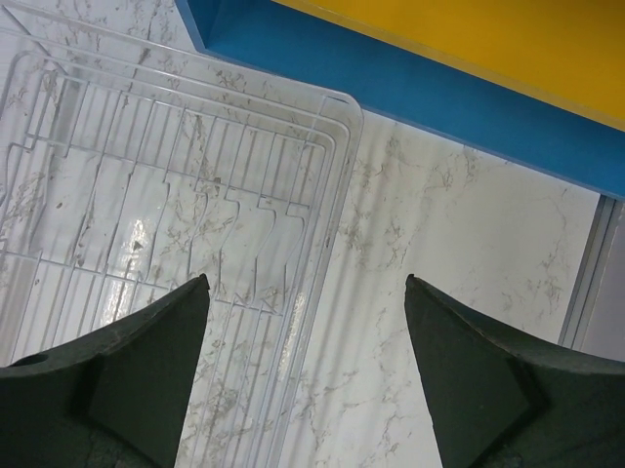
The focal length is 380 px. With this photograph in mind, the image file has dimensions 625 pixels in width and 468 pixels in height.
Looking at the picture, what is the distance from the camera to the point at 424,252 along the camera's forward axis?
0.41m

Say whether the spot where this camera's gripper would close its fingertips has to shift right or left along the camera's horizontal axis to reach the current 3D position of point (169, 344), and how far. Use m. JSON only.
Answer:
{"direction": "left", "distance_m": 0.038}

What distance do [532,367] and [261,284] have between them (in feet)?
1.10

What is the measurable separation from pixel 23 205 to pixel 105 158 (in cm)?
9.1

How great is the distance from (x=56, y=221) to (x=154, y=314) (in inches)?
13.35

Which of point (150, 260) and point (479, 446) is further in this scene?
point (150, 260)

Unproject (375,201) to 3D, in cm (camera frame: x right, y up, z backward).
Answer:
(6.8, 3.5, -40.0)

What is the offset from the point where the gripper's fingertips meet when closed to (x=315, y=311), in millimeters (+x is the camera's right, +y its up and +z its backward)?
(7, -59, -246)

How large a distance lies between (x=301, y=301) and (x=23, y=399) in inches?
13.55

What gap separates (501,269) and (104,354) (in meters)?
0.42

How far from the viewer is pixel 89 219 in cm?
37.5

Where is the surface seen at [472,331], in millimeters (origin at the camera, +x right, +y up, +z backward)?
(39, -23, -93)

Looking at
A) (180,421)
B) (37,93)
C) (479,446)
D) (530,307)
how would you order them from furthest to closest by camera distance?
(530,307)
(37,93)
(180,421)
(479,446)

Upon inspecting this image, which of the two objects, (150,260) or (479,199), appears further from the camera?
(479,199)

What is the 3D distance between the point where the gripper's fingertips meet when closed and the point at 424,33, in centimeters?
20.7

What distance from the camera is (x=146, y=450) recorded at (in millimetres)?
94

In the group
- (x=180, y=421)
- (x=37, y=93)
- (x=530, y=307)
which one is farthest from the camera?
(x=530, y=307)

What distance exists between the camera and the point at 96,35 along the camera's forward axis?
37.6cm

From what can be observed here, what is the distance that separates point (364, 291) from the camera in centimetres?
39.9

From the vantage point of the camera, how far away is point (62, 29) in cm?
37.3

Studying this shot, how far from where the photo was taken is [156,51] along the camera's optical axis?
381 millimetres

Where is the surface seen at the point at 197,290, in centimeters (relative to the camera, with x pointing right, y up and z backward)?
(-4.1, -2.0, -13.7)

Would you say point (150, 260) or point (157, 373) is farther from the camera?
point (150, 260)

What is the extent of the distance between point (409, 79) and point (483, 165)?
0.12 metres

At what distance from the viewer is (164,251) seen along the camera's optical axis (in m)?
0.38

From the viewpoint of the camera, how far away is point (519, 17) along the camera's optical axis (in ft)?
0.86

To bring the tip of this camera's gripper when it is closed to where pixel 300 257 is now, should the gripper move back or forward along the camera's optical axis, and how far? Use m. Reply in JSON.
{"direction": "forward", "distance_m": 0.244}
